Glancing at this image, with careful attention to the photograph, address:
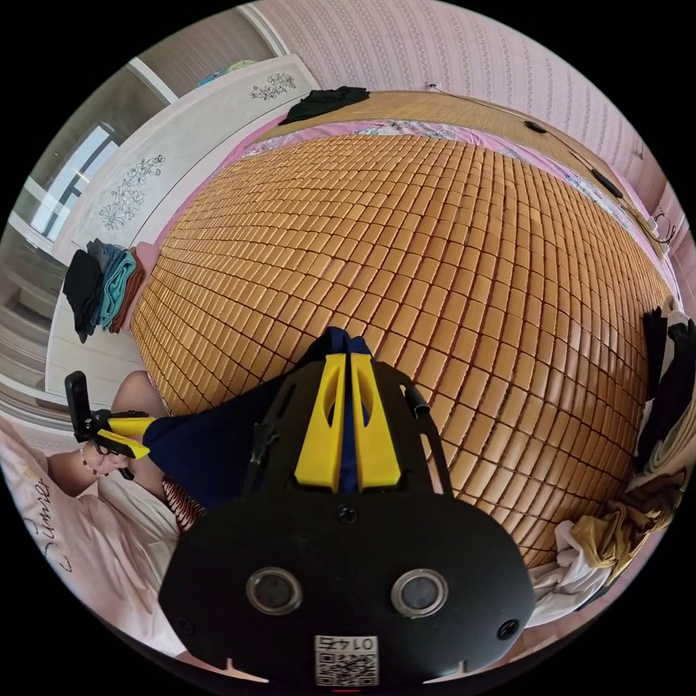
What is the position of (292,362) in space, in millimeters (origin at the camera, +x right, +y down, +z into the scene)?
(-80, 11, 280)

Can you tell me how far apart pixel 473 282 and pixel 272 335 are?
0.30 m

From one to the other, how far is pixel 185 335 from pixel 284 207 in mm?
367

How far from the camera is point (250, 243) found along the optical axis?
0.38 m

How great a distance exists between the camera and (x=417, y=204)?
298mm

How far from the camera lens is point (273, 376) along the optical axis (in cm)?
28.1

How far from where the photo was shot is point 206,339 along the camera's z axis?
342 millimetres

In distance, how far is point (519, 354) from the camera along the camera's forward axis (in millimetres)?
200

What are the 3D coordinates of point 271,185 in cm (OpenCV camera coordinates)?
(-22.0, -47.8, 43.5)

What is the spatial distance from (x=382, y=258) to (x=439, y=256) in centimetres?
8.8

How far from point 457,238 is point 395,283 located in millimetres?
136

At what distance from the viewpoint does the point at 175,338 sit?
375 millimetres

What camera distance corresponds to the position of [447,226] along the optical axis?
0.896 ft

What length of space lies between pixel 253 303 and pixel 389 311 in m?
0.23

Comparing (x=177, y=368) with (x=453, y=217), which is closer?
(x=453, y=217)

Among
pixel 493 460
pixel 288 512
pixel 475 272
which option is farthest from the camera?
pixel 475 272

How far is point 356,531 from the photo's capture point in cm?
3.9

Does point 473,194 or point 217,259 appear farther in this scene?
point 217,259

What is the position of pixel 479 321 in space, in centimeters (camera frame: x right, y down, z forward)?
(16.8, -4.2, 22.8)

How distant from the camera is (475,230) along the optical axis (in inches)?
10.12

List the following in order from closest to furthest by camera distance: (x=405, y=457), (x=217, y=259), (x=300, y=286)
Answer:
(x=405, y=457) < (x=300, y=286) < (x=217, y=259)

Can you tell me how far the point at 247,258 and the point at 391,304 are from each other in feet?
1.04
